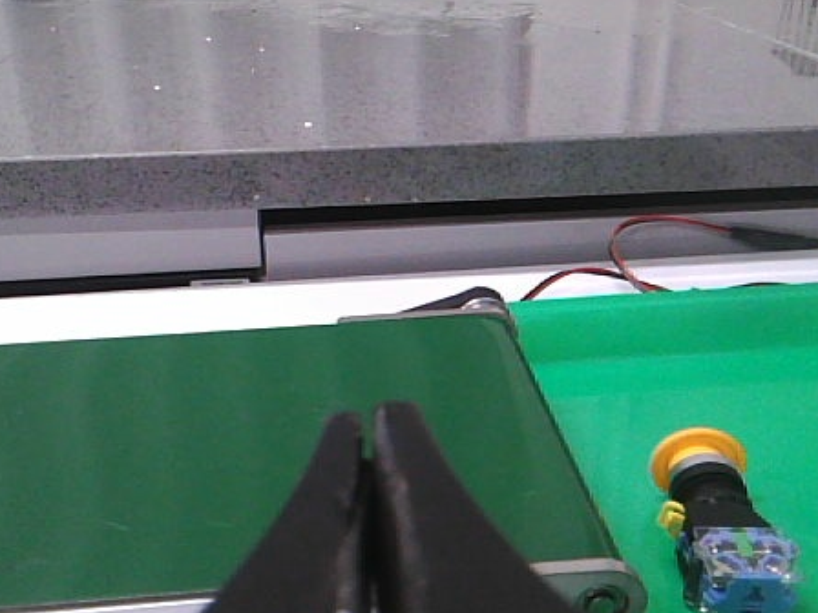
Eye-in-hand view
Operator: To correct an aim that landed on the button at (723, 531) when the green belt at (148, 453) was the target, which way in the image should it move, left or right?
Robot: left
Operator: Quick one, camera's view: which side of the green belt at (148, 453) is farther from the gripper, left or right?
Robot: left
Operator: Would it be wrong to say the part of the green tray at (807, 363) is in the right half of the picture?
Robot: no
